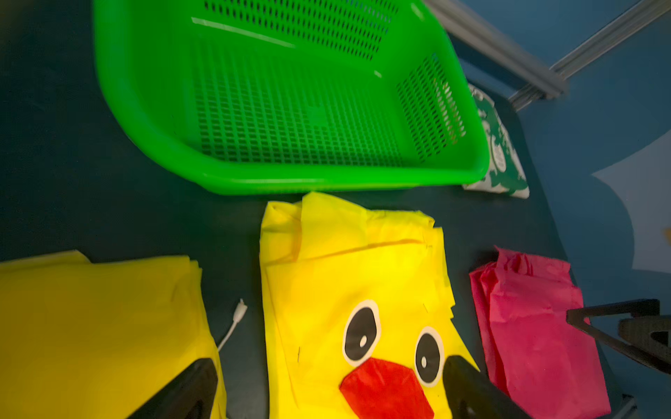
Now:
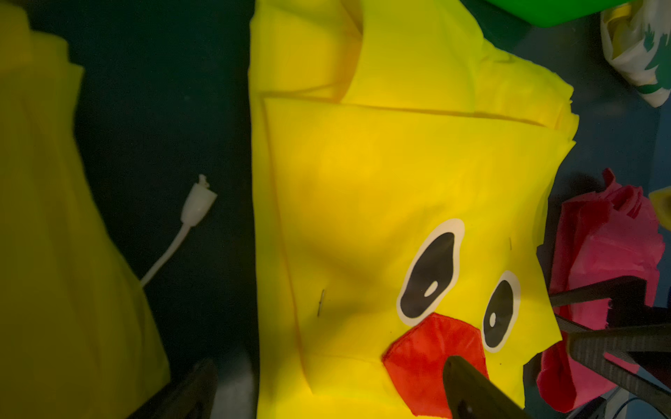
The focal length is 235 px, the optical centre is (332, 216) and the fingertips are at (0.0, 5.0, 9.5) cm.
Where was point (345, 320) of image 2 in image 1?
[313, 363]
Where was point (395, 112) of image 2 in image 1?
[325, 255]
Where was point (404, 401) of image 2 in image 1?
[357, 415]
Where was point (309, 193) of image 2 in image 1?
[287, 301]
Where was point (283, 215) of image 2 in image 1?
[277, 310]
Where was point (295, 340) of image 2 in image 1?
[287, 376]
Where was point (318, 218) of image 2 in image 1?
[293, 309]
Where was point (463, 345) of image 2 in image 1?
[400, 380]
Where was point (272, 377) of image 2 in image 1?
[276, 399]
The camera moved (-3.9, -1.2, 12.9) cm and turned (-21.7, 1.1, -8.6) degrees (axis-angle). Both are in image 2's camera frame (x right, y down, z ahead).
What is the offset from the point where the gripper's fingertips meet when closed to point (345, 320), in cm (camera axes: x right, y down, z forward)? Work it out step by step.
In image 1: (313, 363)
Lens distortion: small, but non-square pixels can throw off triangulation
Estimated depth ≈ 11.0 cm
Right of the camera ≈ 0.6 cm
Down from the camera ≈ 4.6 cm
From the fingertips = (right, down, depth) − fingertips = (0.6, 4.6, 11.0) − (0.0, 5.0, 9.5) = (0.6, -0.4, 1.5) cm
Between the fingers? no
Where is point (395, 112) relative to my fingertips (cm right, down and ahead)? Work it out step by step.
In image 1: (325, 255)
Lens distortion: small
With the camera's turn undone = (325, 255) rotated by (21.7, -1.1, 8.6) degrees = (321, 163)
Shift in x = 321 − 395 = -74 px
Pixels from centre = 321 − 332 = -11 px
Depth = (focal length × move right − pixels from centre × move ahead) / shift = (235 × (-3.9) − (-11) × 12.9) / (-74) = (-916.5 − (-141.9)) / (-74) = -774.6 / (-74) = 10.5 cm
Right of the camera ≈ 2.8 cm
Down from the camera ≈ -4.4 cm
From the fingertips = (right, down, depth) − fingertips = (2.8, -4.4, 10.5) − (0.0, 5.0, 9.5) = (2.8, -9.4, 1.0) cm
Between the fingers? no
